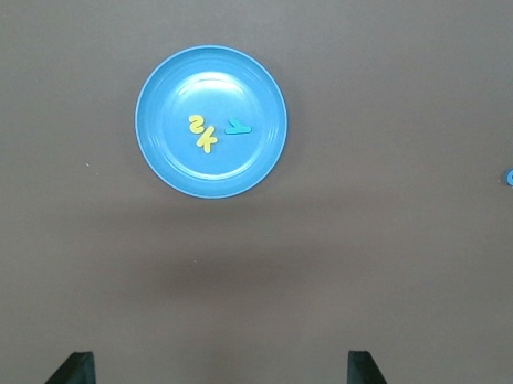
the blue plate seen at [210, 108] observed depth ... 0.574 m
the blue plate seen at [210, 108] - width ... 0.198 m
